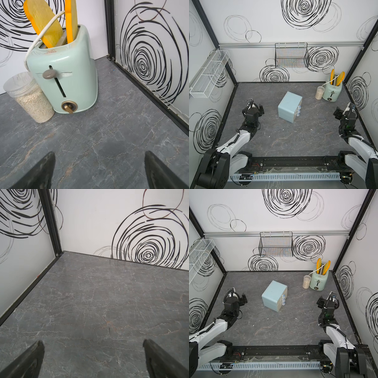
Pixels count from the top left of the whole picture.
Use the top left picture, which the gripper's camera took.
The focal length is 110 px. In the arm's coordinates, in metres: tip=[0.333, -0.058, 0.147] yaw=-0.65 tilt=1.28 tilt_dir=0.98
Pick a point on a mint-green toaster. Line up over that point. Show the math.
Mint-green toaster: pixel (63, 76)
Spot straight below the gripper: (114, 183)
Gap right in the image ≈ -0.078 m
Gap up in the image ≈ 0.140 m
Image right, in the arm's axes = (cos(yaw), sin(yaw)) = (cos(-0.65), sin(-0.65)) = (0.796, -0.605)
Image up, in the arm's axes = (-sin(yaw), cos(yaw)) = (0.605, 0.796)
Move = gap right × image right + gap up × image up = -0.078 × (0.796, -0.605) + 0.140 × (0.605, 0.796) = (0.023, 0.159) m
New position = tip + move = (0.333, -0.058) + (0.023, 0.159) = (0.356, 0.101) m
Length of the move = √(0.023² + 0.159²) = 0.161 m
Already lined up (within 0.02 m)? 0.161 ≥ 0.02, so no
